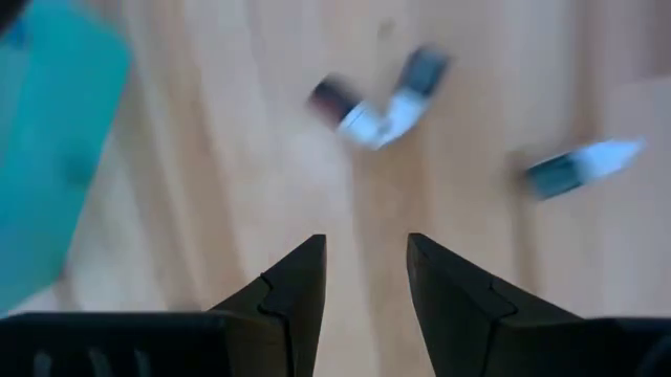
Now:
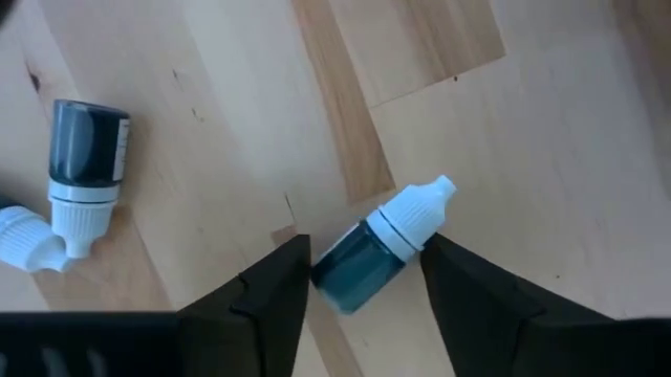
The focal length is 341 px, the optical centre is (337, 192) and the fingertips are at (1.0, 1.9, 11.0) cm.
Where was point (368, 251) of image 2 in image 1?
[568, 170]
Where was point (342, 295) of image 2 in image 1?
[542, 188]
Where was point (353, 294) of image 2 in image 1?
[548, 190]
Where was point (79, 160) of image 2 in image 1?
[428, 84]
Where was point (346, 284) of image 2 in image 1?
[550, 184]
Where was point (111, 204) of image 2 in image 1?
[424, 109]
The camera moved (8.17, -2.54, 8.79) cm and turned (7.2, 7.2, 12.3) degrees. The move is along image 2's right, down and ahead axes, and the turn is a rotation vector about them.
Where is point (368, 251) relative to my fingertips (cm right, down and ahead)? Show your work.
Match in image 1: (568, 170)
Lens distortion: small
Without the rotation = (568, 170) rotated by (-7.2, -7.2, -12.3) degrees = (504, 172)
Shift in x = 504 - 368 = 136 px
Pixels from centre = 504 - 337 = 167 px
Depth = (focal length * move right - pixels from centre * move ahead) / shift = (341 * 8.17 - 167 * 8.79) / 136 = (2785.97 - 1467.93) / 136 = 1318.04 / 136 = 9.7 cm
Right of the camera = (x - centre x) * depth / focal length = (368 - 337) * 9.7 / 341 = 0.9 cm
Down from the camera = (y - centre y) * depth / focal length = (251 - 192) * 9.7 / 341 = 1.7 cm
Offset = (right, down, depth) - fingertips = (0.9, 1.7, 9.7) - (1.0, 1.9, 11.0) = (-0.1, -0.2, -1.3) cm
Between the fingers? yes
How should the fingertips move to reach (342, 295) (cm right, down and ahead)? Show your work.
Match in image 1: (542, 188)
Lens distortion: small
Without the rotation = (542, 188) rotated by (-7.2, -7.2, -12.3) degrees = (487, 193)
Shift in x = 487 - 342 = 145 px
Pixels from centre = 487 - 337 = 150 px
Depth = (focal length * move right - pixels from centre * move ahead) / shift = (341 * 8.17 - 150 * 8.79) / 145 = (2785.97 - 1318.5) / 145 = 1467.47 / 145 = 10.1 cm
Right of the camera = (x - centre x) * depth / focal length = (342 - 337) * 10.1 / 341 = 0.1 cm
Down from the camera = (y - centre y) * depth / focal length = (295 - 192) * 10.1 / 341 = 3.1 cm
Offset = (right, down, depth) - fingertips = (0.1, 3.1, 10.1) - (1.0, 1.9, 11.0) = (-0.9, 1.2, -0.9) cm
Between the fingers? yes
